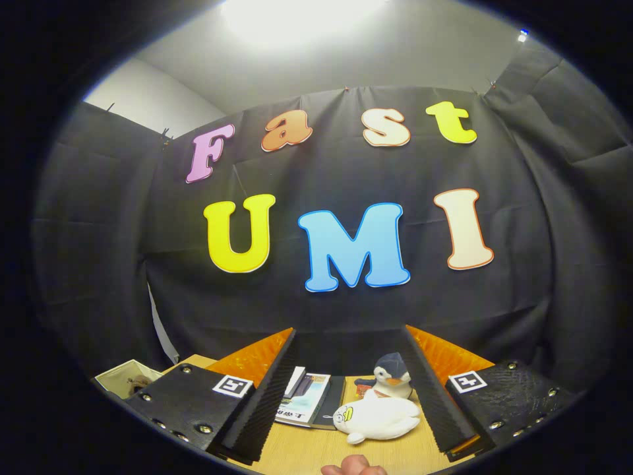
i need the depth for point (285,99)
0.835 m
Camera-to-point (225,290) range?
0.766 m
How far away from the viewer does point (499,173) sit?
0.503 m
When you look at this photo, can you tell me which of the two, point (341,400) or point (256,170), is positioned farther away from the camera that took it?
point (256,170)
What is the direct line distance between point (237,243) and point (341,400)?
0.690 m
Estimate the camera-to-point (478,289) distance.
0.504 m
